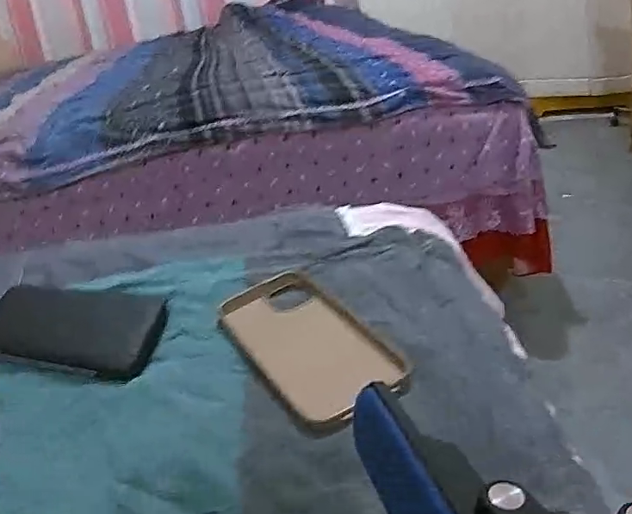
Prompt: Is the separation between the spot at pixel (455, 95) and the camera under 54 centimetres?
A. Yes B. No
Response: B. No

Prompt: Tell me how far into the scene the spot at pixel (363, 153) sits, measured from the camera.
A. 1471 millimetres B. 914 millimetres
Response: B. 914 millimetres

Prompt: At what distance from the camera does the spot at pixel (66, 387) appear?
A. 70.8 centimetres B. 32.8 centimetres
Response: B. 32.8 centimetres

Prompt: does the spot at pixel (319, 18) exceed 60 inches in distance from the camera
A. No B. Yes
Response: B. Yes

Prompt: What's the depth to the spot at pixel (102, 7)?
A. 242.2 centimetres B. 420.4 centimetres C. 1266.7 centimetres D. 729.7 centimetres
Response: A. 242.2 centimetres

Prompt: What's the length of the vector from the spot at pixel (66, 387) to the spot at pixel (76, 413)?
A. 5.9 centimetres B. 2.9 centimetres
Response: B. 2.9 centimetres

